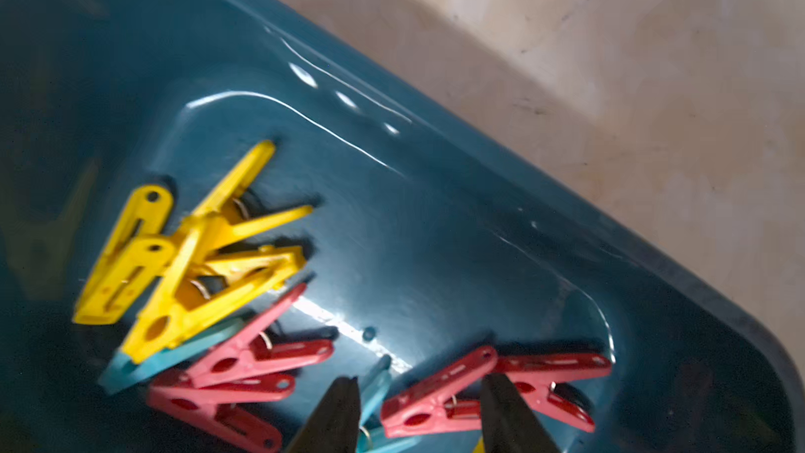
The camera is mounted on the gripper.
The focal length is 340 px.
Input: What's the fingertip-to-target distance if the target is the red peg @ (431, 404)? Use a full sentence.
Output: The Euclidean distance from the gripper fingertips to the red peg @ (431, 404) is 5.3 cm.
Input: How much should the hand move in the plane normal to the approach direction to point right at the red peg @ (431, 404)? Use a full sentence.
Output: The sideways and vertical offset from the gripper's axis to the red peg @ (431, 404) is 0.6 cm to the right and 4.3 cm down.
